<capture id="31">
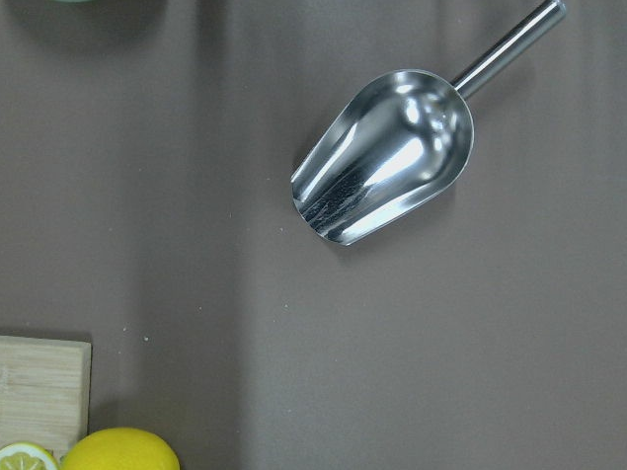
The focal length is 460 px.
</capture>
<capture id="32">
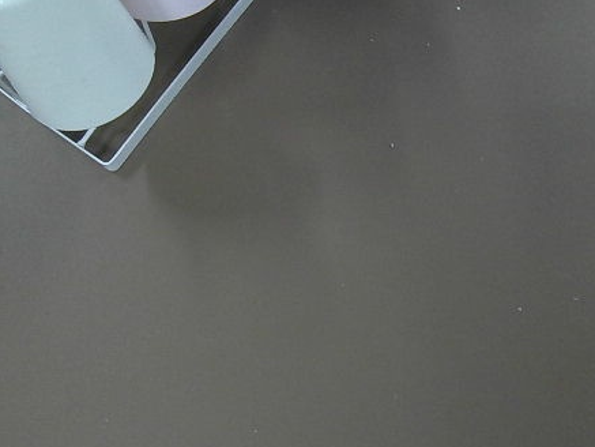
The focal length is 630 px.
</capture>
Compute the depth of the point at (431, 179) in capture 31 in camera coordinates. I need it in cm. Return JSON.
{"value_cm": 34.8}

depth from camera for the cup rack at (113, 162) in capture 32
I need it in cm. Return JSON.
{"value_cm": 42.5}

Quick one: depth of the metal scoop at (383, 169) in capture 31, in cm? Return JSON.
{"value_cm": 35.1}

